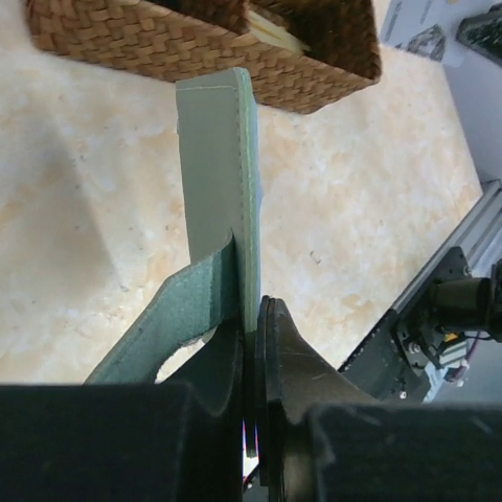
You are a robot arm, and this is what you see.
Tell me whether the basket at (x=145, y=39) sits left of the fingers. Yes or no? yes
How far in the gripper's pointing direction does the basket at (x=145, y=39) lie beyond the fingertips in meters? 0.190
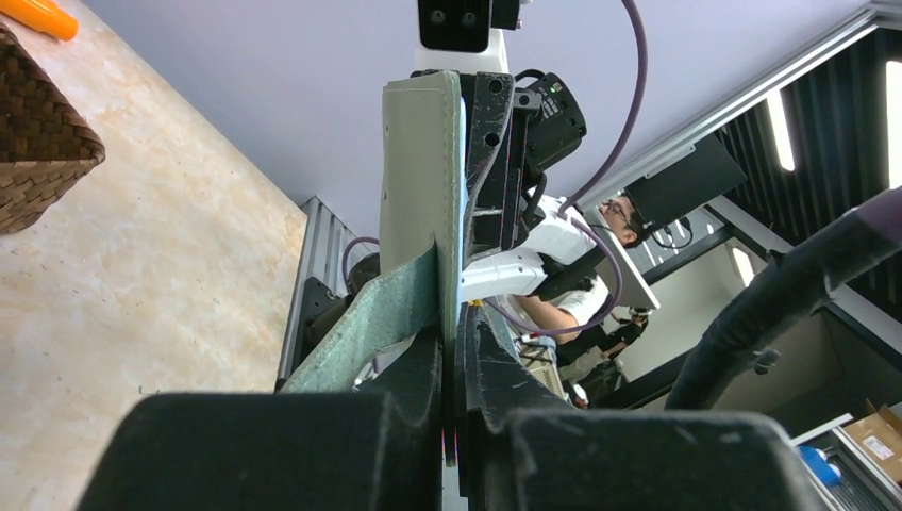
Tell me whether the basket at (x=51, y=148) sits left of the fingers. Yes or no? yes
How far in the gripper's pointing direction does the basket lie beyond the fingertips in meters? 0.171
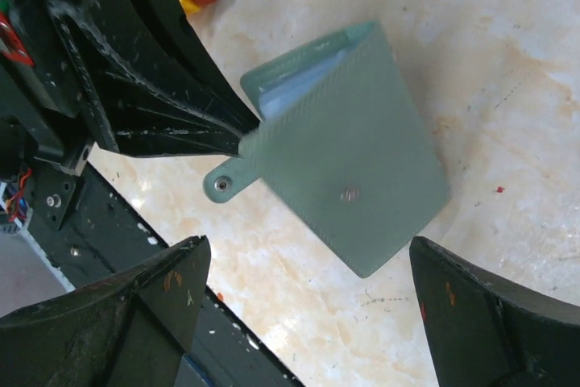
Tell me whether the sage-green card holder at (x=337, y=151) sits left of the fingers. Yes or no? no
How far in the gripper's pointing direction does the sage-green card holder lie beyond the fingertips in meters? 0.027
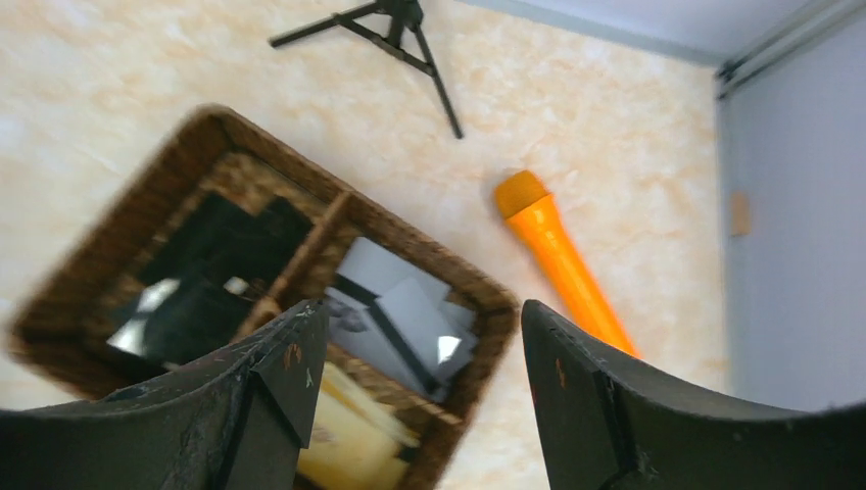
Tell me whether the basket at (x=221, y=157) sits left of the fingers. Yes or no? yes
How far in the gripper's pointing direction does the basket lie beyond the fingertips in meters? 0.201
